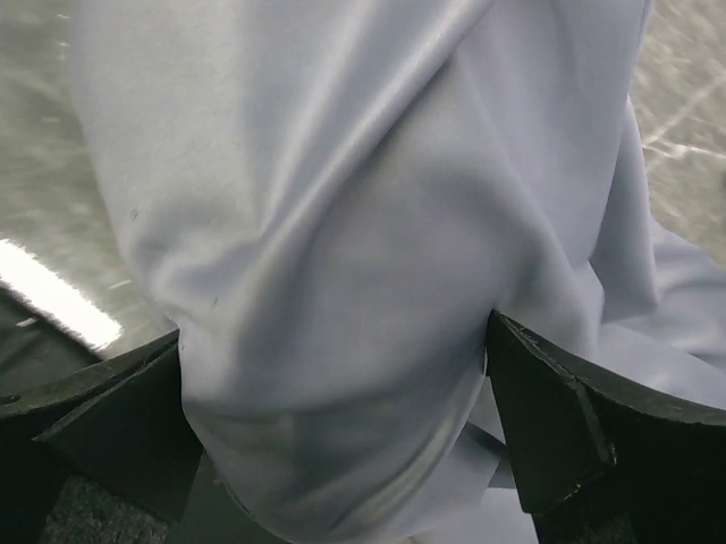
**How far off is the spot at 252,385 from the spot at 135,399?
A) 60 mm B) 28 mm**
B

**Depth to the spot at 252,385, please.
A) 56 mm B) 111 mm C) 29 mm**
B

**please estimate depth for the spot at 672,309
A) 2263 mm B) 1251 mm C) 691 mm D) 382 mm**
D

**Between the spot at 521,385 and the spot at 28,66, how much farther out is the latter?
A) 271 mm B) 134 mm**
B

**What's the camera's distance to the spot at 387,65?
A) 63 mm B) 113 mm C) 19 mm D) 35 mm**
B

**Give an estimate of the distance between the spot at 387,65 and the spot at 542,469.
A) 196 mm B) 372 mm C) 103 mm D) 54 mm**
C

